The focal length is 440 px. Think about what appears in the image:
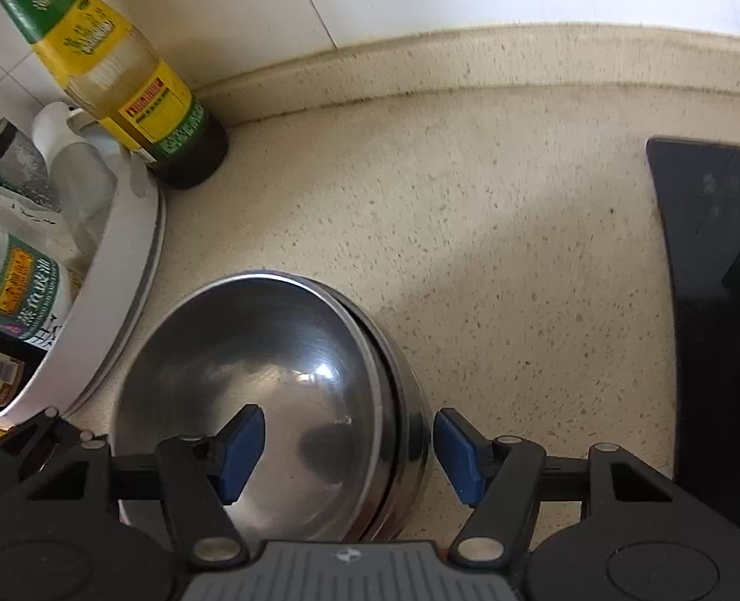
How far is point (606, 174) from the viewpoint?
0.232 meters

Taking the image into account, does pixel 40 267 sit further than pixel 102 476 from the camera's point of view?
Yes

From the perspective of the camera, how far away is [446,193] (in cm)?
26.2

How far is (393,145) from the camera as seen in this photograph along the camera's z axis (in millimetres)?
292

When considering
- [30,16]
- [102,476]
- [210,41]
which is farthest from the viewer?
[210,41]

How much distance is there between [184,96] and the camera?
11.53 inches

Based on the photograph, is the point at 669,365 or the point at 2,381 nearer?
the point at 669,365

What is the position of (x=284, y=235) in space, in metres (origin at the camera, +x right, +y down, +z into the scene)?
(-0.056, -0.043, 0.290)

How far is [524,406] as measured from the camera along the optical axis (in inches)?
7.81

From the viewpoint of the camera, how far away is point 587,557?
0.051 m

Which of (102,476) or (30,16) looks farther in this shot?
(30,16)

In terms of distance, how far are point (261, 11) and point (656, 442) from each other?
35.7 cm

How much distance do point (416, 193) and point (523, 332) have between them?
109mm

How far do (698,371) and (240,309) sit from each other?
20.7cm

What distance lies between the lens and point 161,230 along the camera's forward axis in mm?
330

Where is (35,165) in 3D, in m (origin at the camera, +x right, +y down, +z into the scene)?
(-0.343, -0.143, 0.353)

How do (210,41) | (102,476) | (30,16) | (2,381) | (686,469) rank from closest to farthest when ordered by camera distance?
(102,476), (686,469), (30,16), (2,381), (210,41)

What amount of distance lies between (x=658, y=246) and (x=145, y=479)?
0.813ft

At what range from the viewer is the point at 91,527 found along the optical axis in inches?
2.01

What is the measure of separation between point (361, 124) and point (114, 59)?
18.4 centimetres

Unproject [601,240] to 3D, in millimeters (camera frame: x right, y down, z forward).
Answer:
(125, -33, 218)

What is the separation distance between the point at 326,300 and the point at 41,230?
26.4cm

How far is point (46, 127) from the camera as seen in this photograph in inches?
13.03
